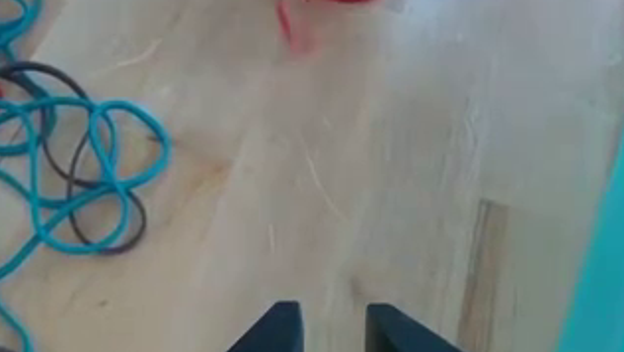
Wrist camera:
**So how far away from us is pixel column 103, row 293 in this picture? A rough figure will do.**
20 cm

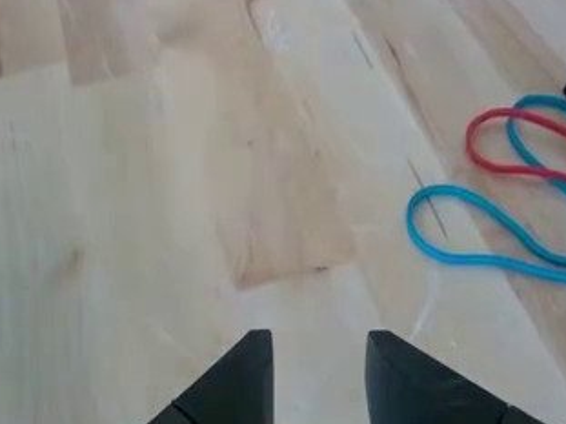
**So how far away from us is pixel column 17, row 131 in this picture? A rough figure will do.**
25 cm

